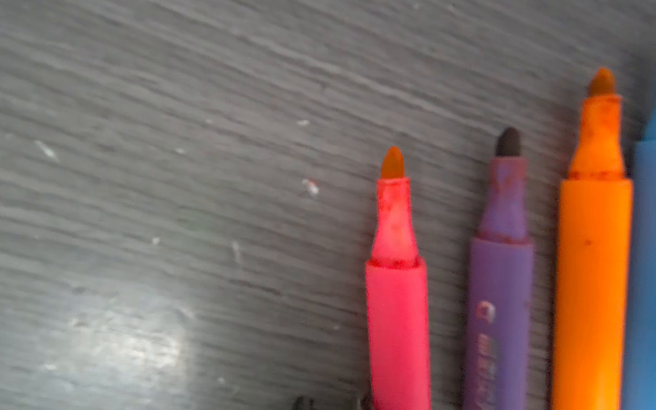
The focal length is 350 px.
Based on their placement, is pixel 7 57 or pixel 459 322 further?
pixel 459 322

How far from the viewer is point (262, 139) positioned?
8.8 cm

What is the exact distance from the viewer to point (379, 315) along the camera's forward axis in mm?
85

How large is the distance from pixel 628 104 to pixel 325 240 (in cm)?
9.3

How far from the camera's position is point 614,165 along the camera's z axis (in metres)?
0.086

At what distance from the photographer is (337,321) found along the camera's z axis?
0.312ft

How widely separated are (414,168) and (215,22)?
0.059 m

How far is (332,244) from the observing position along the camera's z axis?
0.304ft

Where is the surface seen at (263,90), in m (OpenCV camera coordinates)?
(-0.016, -0.026, 0.086)

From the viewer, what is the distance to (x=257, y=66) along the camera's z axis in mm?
86

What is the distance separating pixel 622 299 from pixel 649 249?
16 millimetres

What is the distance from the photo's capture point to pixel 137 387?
9.1cm

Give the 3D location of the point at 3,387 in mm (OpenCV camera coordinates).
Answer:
(-79, 42, 87)

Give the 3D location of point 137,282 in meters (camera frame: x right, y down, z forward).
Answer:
(-0.047, 0.018, 0.088)

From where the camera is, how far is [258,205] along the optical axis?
89 mm

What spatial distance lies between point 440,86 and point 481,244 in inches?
1.56

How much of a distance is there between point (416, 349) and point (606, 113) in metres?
0.073

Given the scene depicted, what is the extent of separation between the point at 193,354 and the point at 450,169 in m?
0.081

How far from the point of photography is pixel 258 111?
0.285 feet
